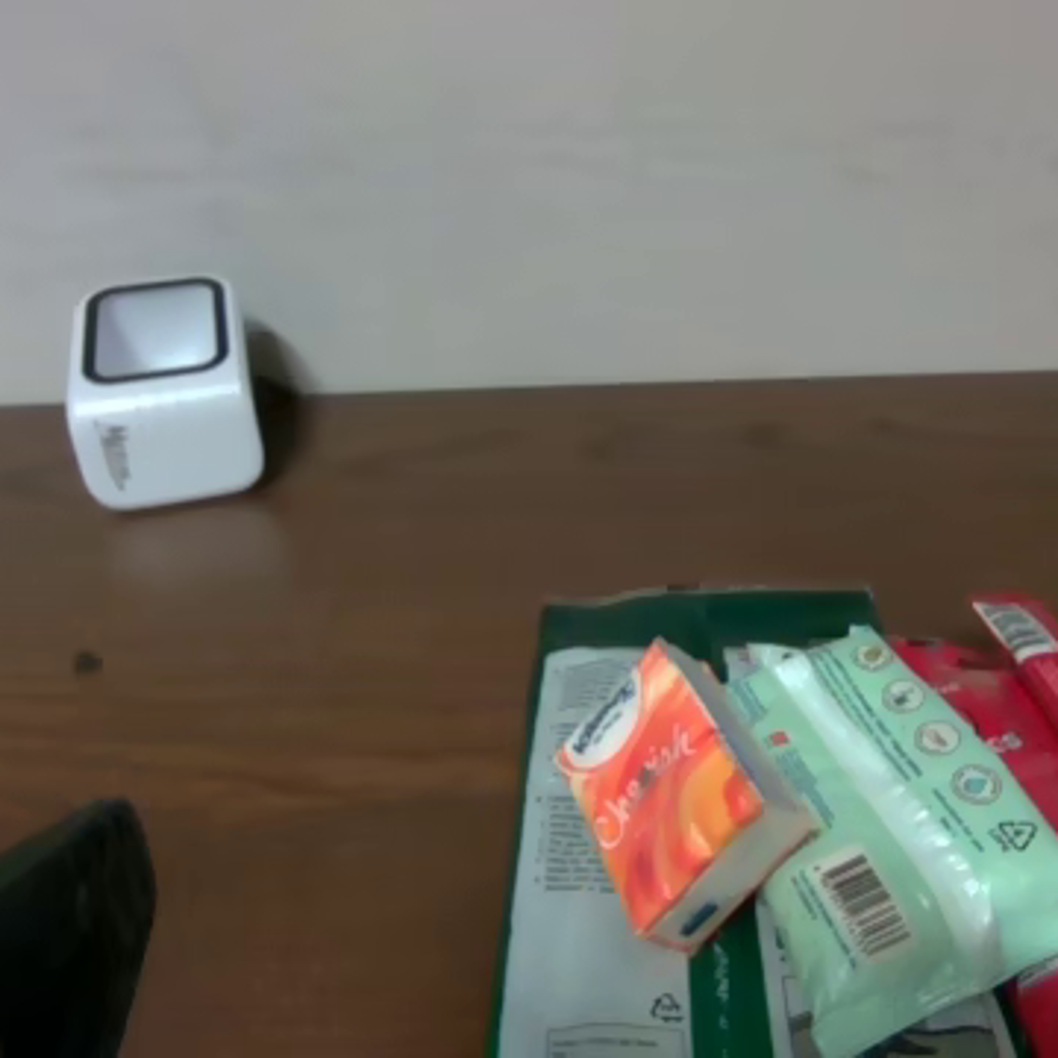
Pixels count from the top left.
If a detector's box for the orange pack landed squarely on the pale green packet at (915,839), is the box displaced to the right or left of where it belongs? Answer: Right
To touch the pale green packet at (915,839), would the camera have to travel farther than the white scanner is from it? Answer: No
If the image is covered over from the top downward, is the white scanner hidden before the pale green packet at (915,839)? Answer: Yes
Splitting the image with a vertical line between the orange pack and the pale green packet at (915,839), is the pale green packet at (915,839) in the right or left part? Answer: Right
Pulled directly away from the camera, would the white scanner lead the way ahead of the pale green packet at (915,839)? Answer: Yes
